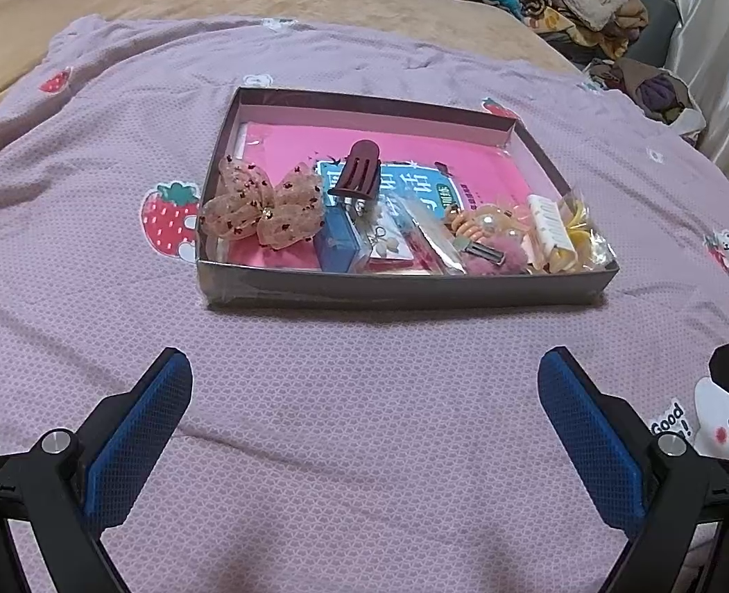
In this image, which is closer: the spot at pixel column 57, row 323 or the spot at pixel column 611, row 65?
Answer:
The spot at pixel column 57, row 323
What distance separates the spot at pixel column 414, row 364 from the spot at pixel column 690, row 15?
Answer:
Approximately 81.6 inches
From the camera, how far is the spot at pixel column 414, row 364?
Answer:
Approximately 10.0 inches
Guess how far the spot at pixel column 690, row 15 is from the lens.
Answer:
Approximately 45.3 inches
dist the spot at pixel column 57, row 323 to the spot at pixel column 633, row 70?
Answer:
Approximately 76.0 inches
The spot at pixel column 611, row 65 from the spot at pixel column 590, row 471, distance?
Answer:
Approximately 74.8 inches
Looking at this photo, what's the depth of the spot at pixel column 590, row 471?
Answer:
Approximately 3.2 inches
